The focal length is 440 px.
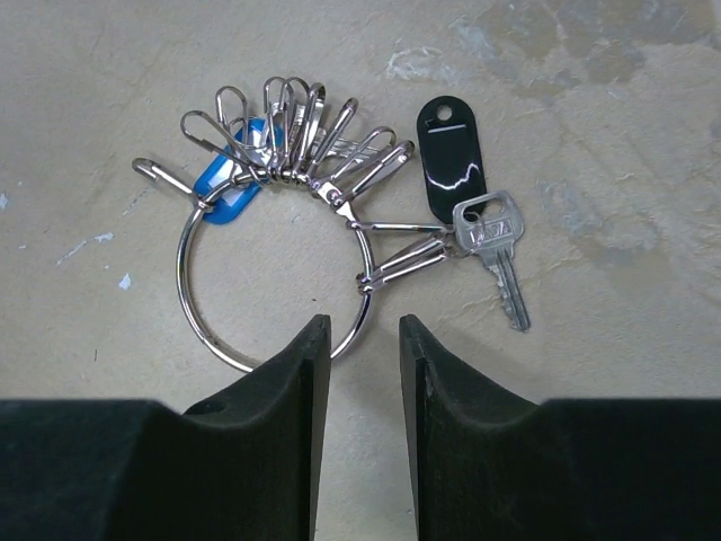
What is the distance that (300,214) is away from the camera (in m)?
0.18

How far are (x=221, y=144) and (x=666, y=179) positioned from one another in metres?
0.17

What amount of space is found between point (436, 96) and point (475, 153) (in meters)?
0.03

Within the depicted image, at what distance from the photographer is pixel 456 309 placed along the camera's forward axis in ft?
0.56

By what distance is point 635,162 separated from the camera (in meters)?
0.16

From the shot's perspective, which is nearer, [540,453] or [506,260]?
[540,453]

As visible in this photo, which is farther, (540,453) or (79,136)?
(79,136)

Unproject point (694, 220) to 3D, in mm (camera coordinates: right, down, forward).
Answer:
(117, -20, 157)

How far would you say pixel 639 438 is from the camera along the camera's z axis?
0.106 ft

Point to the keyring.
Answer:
[183,271]

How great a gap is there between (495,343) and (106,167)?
179mm

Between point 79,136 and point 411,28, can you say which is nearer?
point 411,28

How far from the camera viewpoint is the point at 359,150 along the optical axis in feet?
0.56

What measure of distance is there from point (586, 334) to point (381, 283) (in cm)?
7.9

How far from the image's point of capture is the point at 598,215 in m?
0.16

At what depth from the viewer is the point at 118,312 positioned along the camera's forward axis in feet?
0.63

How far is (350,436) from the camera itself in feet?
0.58

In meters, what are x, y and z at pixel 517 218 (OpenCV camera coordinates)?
(0.056, -0.022, 0.164)
